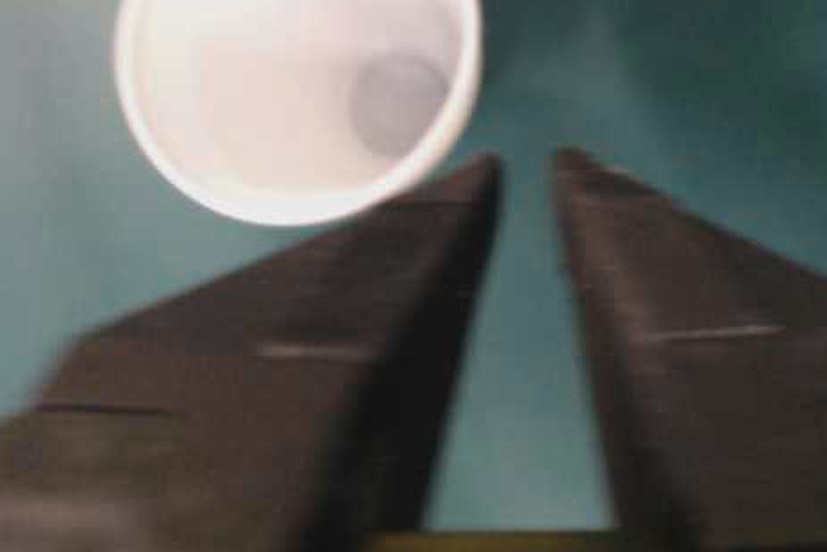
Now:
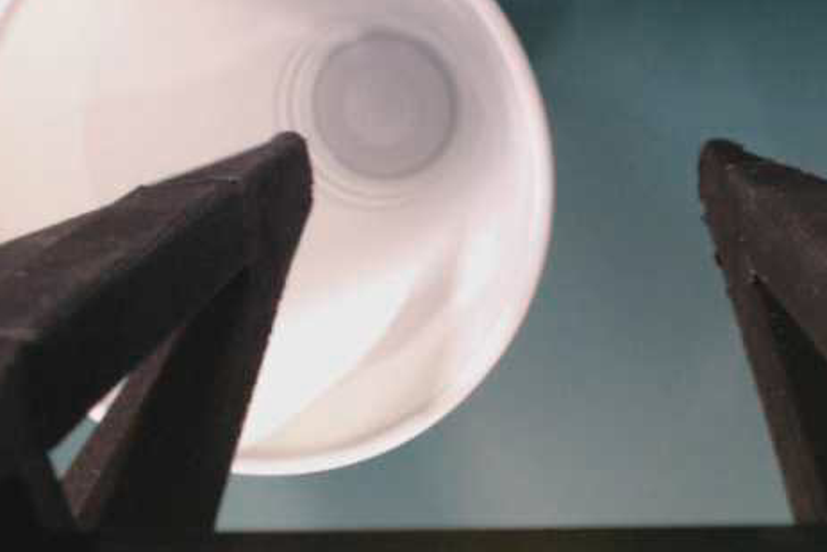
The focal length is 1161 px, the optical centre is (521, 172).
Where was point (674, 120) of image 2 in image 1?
[599, 99]
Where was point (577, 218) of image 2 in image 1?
[533, 173]
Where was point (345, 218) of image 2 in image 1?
[368, 176]
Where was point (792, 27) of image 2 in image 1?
[677, 32]
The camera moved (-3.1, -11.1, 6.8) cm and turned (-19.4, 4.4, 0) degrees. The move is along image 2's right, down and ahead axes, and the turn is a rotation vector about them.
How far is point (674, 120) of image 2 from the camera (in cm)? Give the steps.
In image 1: (599, 99)
Lens distortion: small
Without the rotation = (599, 99) rotated by (19.4, -4.4, 0) degrees = (512, -320)
Shift in y = -320 - 120 = -440 px
Pixels from centre = -320 - 172 = -492 px
Depth = (focal length * move down - pixels from centre * move ahead) / shift = (1161 * (-11.1) - (-492) * 6.8) / (-440) = (-12887.1 - (-3345.6)) / (-440) = -9541.5 / (-440) = 21.7 cm
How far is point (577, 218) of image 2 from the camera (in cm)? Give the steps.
In image 1: (533, 173)
Lens distortion: small
Without the rotation = (533, 173) rotated by (19.4, -4.4, 0) degrees = (441, -236)
Shift in y = -236 - 218 = -454 px
Pixels from centre = -236 - 172 = -408 px
Depth = (focal length * move down - pixels from centre * move ahead) / shift = (1161 * (-11.1) - (-408) * 6.8) / (-454) = (-12887.1 - (-2774.4)) / (-454) = -10112.7 / (-454) = 22.3 cm
